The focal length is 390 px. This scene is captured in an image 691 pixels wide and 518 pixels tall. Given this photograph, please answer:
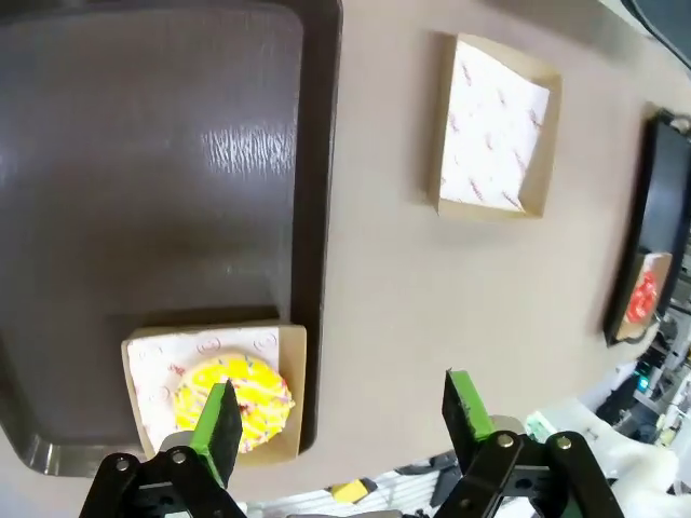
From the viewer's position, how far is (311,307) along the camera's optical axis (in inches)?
11.42

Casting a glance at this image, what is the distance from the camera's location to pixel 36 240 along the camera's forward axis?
208 millimetres

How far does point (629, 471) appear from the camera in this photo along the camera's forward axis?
58.2cm

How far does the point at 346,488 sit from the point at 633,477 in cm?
60.2

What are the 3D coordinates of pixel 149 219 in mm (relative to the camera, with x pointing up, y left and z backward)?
(30, 131, -238)

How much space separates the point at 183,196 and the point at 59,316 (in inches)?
5.23

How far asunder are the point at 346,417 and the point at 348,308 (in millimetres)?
127

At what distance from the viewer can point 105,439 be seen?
279 millimetres

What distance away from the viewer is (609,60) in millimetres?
352

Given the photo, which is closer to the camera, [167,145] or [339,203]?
[167,145]

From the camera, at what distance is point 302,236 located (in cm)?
27.9

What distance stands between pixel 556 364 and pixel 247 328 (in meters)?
0.46

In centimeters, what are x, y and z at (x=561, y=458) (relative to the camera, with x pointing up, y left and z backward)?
(-5.0, -5.5, -8.1)

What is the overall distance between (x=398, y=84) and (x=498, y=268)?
0.694ft

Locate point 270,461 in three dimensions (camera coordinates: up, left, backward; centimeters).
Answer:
(-17.8, 6.8, -31.8)

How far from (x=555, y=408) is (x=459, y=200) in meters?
0.72

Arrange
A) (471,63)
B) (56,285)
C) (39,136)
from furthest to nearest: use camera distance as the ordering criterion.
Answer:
(471,63), (56,285), (39,136)

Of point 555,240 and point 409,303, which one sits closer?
point 409,303

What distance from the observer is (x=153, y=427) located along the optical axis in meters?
0.26

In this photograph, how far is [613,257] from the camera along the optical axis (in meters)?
0.48

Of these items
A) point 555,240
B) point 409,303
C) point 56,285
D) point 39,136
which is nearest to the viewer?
point 39,136

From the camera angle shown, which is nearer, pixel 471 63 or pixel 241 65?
pixel 241 65

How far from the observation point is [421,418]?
0.42m
